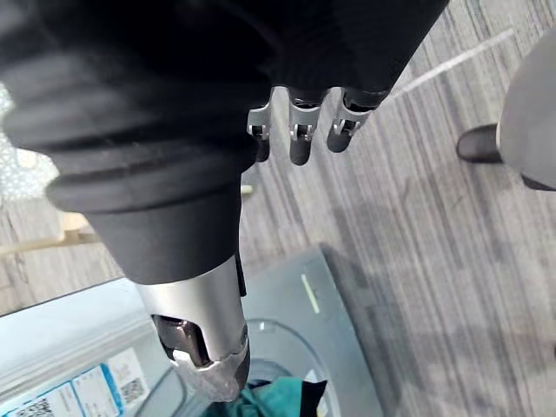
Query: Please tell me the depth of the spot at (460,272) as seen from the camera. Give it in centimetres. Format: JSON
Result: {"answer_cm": 54.7}
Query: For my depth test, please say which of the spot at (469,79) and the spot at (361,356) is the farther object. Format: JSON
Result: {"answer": "spot at (361,356)"}
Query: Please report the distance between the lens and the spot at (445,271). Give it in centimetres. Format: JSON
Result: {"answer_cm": 56.1}
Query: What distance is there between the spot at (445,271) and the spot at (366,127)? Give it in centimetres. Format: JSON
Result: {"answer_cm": 35.3}
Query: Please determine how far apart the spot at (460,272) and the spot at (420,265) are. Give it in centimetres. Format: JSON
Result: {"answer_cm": 7.3}
